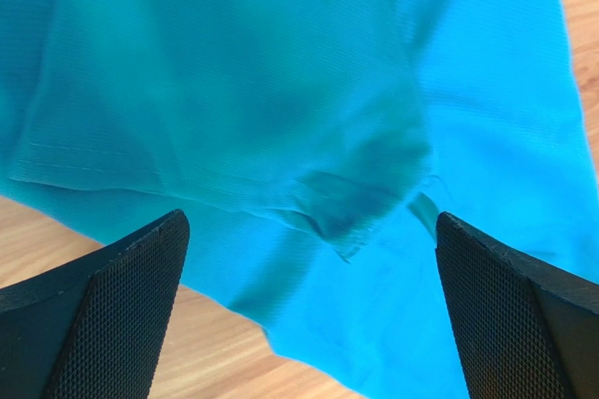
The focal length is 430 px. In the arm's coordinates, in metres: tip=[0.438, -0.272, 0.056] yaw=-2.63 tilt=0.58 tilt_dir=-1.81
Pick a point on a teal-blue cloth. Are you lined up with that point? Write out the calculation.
Teal-blue cloth: pixel (290, 79)
Spot straight below the gripper: (270, 167)
Gap right in the image ≈ 0.010 m
Gap up in the image ≈ 0.038 m
Image right, in the arm's axes = (cos(yaw), sin(yaw)) = (cos(-2.63), sin(-2.63)) = (-0.872, -0.490)
Image up, in the arm's axes = (-sin(yaw), cos(yaw)) = (0.490, -0.872)
Move = gap right · image right + gap up · image up = 0.010 · (-0.872, -0.490) + 0.038 · (0.490, -0.872) = (0.010, -0.038) m
New position = tip + move = (0.438, -0.272) + (0.010, -0.038) = (0.448, -0.310) m
Length of the move = √(0.010² + (-0.038)²) = 0.039 m
Lined up (within 0.02 m)? 0.039 ≥ 0.02, so no
